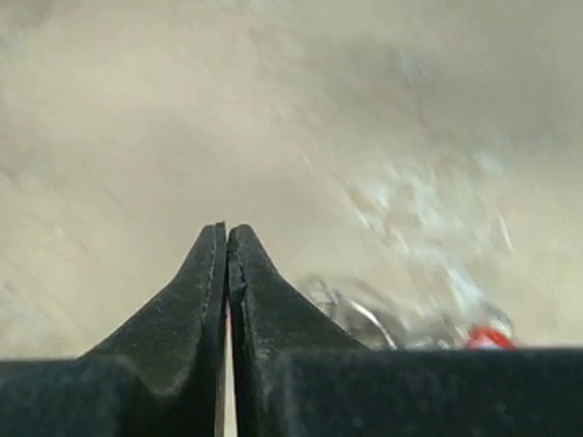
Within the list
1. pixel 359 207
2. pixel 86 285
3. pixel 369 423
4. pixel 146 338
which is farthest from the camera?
pixel 86 285

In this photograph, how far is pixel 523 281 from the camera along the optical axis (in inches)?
14.07

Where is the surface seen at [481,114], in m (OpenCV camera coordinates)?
(0.108, -0.060, 0.373)

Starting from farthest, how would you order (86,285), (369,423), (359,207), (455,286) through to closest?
(86,285) → (359,207) → (455,286) → (369,423)

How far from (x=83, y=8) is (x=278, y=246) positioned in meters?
0.26

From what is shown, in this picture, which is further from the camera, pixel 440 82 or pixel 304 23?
pixel 304 23

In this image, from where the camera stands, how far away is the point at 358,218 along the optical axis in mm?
395

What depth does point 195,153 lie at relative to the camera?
1.449 ft

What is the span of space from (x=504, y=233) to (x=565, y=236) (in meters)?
0.03

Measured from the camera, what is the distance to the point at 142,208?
45.4 centimetres

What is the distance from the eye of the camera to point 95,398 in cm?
3.2

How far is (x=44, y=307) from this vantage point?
0.48 m

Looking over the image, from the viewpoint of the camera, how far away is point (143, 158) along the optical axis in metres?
0.46

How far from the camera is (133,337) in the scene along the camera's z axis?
3.16 inches

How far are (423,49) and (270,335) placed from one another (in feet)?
1.11

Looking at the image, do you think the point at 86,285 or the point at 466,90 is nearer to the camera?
the point at 466,90

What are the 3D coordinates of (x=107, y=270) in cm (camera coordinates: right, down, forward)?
(-13.5, 3.8, 46.1)

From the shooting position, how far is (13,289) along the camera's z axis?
1.622 ft

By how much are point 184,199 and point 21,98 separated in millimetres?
188

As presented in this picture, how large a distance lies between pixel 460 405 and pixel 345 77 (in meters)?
0.39

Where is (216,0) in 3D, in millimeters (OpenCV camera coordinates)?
(-54, -157, 447)

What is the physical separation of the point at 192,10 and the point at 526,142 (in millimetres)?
248

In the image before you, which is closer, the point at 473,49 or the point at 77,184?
the point at 473,49
